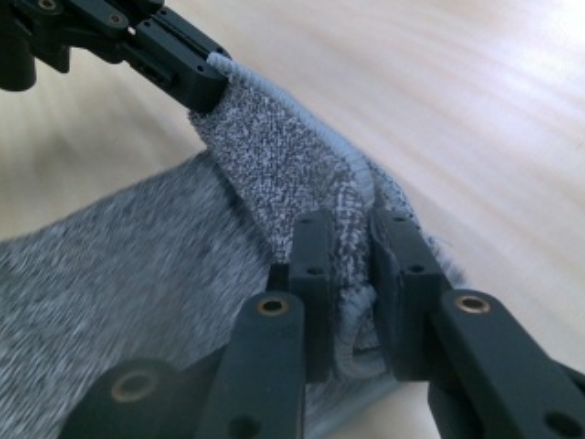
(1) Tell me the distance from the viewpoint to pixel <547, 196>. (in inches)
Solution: Depth: 6.3 in.
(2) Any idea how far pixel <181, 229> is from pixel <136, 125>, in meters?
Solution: Straight line: 0.106 m.
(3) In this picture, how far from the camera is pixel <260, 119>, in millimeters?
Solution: Approximately 152 mm.
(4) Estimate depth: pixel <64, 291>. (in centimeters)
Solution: Roughly 18.7 cm from the viewpoint.
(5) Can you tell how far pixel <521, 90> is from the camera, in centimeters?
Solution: Pixel <521, 90> sits about 20.2 cm away.
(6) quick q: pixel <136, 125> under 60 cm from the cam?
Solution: yes
